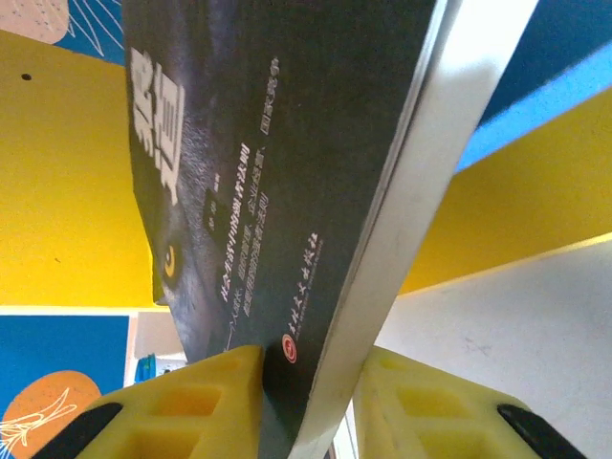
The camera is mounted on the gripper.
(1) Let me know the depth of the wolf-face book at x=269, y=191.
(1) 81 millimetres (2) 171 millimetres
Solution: 1
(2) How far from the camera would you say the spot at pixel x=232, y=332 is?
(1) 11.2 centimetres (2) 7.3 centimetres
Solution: 1
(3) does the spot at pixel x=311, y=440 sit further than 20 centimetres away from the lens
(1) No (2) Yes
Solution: 1
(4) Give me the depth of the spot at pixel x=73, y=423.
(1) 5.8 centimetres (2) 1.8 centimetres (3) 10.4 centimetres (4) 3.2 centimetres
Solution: 1
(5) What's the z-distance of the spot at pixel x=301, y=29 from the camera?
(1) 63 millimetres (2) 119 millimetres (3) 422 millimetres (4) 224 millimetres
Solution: 1
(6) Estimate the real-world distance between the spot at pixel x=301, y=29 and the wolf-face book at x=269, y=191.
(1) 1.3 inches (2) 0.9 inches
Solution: 1
